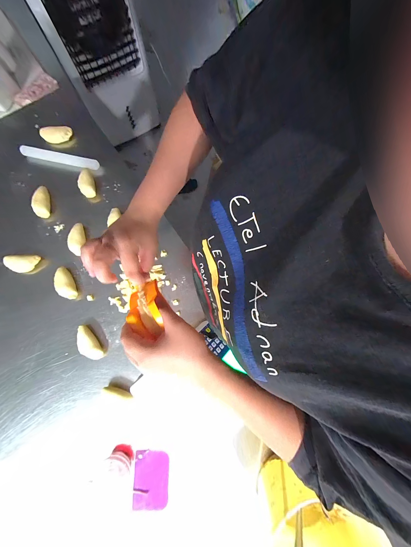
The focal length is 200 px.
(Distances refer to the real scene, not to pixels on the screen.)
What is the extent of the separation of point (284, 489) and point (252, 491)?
0.346m

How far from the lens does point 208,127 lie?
27.8 centimetres

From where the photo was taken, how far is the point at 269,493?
377mm

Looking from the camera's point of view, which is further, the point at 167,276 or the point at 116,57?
the point at 116,57

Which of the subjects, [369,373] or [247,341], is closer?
[369,373]

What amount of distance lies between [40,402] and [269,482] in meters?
0.544

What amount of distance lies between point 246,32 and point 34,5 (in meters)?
1.254

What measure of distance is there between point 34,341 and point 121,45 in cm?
147.7

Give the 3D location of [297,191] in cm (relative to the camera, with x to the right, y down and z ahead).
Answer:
(7.4, -6.6, 16.1)

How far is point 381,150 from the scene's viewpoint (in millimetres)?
123

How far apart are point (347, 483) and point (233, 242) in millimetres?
268

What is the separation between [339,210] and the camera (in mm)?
141

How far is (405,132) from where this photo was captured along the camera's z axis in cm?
11.3

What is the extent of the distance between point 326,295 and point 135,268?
8.53 inches

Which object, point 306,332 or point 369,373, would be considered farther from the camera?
point 306,332

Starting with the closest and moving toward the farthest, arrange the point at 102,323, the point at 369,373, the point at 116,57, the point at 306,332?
the point at 369,373 < the point at 306,332 < the point at 102,323 < the point at 116,57

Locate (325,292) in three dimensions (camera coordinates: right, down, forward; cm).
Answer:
(8.9, 1.4, 14.8)

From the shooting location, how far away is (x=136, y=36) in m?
1.051

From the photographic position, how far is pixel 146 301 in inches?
10.75

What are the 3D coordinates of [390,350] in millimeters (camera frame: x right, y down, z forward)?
(108, 45, 116)

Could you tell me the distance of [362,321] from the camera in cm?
12.9

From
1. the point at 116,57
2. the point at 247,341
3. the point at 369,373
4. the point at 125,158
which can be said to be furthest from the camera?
the point at 125,158

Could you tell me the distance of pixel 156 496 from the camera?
0.442 metres
